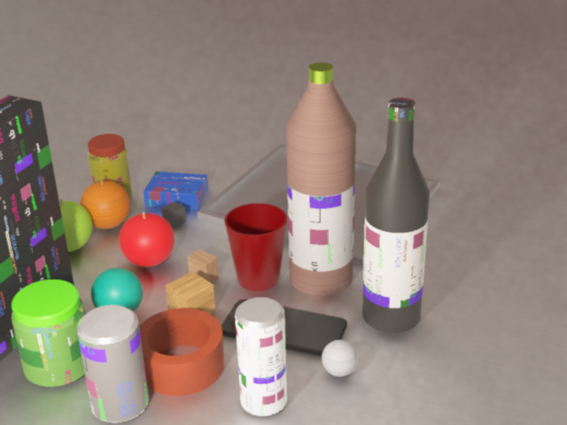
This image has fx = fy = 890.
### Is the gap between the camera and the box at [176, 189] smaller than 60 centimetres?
no

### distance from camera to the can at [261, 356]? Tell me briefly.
95.8 centimetres.

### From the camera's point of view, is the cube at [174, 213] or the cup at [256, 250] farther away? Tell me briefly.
The cube lies farther out.

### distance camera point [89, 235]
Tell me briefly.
Point [89, 235] sits about 129.6 centimetres away.

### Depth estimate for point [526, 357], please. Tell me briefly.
Looks like 108.5 centimetres.

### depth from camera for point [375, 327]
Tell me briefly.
The camera is 113.7 centimetres from point [375, 327].

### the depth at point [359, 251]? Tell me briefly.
Somewhere near 128.4 centimetres.

